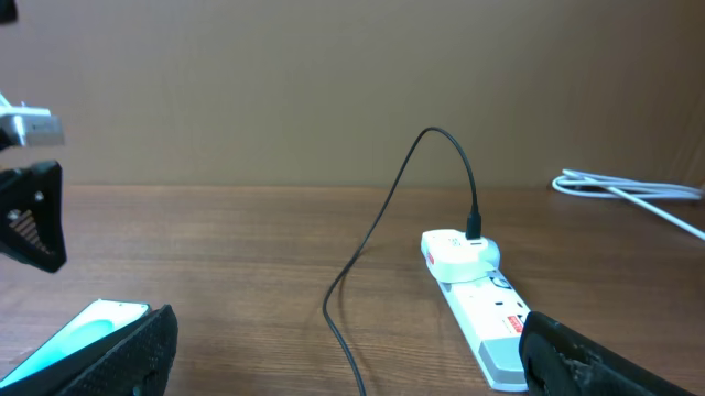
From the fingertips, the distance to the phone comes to 35.9 cm.
